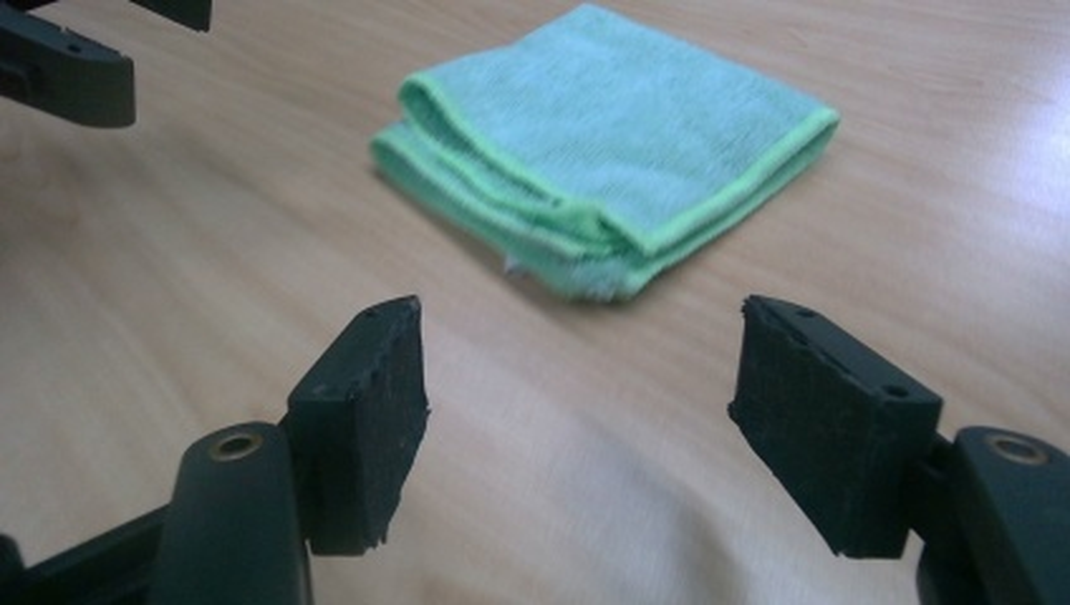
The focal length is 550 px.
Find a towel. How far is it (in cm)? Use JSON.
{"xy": [589, 142], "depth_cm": 19.9}
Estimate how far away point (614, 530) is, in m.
0.126
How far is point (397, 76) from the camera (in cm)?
27.9
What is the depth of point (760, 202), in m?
0.191
